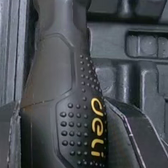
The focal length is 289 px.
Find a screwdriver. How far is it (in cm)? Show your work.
Location: (59, 68)
Edges: (25, 84), (99, 83)
Span in pixels = sqrt((99 - 25)**2 + (84 - 83)**2) = 74 px
True span ~ 2.3 cm
Depth = focal length * true span / span in pixels = 289 * 2.3 / 74 = 9.0 cm
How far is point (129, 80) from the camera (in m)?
0.129
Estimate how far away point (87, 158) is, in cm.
7.7
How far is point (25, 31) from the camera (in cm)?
12.3
